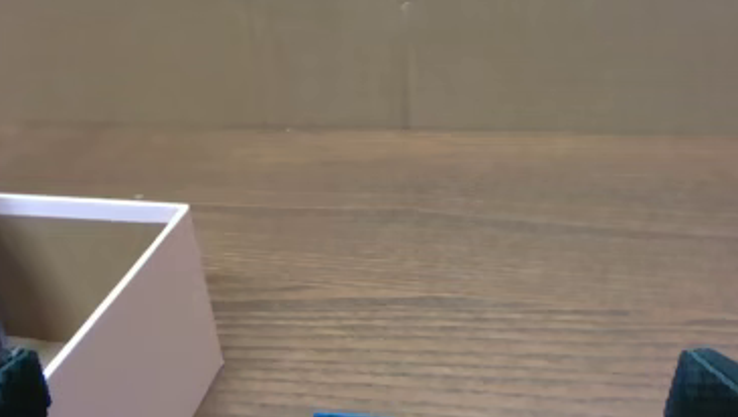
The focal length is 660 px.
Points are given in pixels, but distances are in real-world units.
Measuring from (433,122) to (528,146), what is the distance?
9.6 centimetres

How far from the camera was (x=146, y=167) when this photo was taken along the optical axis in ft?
2.015

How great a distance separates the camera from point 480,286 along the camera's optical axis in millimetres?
426

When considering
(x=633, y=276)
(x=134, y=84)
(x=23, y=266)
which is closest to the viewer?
(x=23, y=266)

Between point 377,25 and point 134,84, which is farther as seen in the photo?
point 134,84

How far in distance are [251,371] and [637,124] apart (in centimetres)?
42.4

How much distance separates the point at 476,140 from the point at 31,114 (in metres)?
0.499

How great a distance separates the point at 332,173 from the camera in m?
0.577

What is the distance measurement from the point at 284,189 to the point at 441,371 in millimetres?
248

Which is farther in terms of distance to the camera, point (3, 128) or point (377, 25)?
point (3, 128)

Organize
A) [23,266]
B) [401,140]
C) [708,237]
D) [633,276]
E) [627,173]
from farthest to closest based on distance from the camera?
[401,140]
[627,173]
[708,237]
[633,276]
[23,266]

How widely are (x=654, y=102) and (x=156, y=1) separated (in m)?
0.481

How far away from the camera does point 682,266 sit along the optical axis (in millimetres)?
430

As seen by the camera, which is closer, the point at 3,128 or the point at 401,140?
the point at 401,140

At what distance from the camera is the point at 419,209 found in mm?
515

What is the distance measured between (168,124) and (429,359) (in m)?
0.446

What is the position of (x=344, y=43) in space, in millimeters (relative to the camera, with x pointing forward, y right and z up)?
(617, -23, 158)

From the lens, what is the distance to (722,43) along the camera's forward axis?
55.4 centimetres

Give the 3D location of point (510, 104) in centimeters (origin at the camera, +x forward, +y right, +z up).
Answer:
(61.7, 13.3, 9.9)

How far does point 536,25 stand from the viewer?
0.576 m

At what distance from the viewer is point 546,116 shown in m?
0.617

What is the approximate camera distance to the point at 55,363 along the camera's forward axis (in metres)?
0.235

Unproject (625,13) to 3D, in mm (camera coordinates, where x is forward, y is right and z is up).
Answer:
(556, 221, 168)
